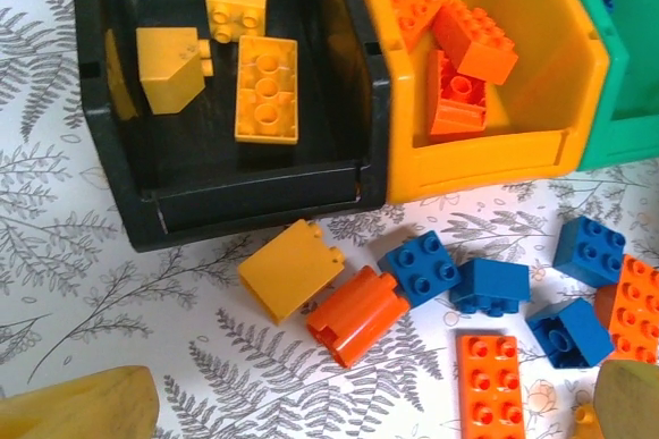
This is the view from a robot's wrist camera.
Prompt: Would it be a mistake to describe the long red-orange brick at x=493, y=397 as being to the left of the yellow brick at x=292, y=270 in this photo?
A) yes
B) no
Response: A) yes

Prompt: Treating the picture as a map oriented with south at the top, which is further south: the long red-orange brick at x=493, y=397 or the yellow brick at x=292, y=270?
A) the long red-orange brick
B) the yellow brick
Response: B) the yellow brick

Prompt: If the aim is to nudge the yellow brick at x=292, y=270 so it ends up further from the long red-orange brick at x=493, y=397, should the gripper contact the yellow brick at x=292, y=270 on its left or right side from the camera's perspective?
A) left
B) right
Response: B) right

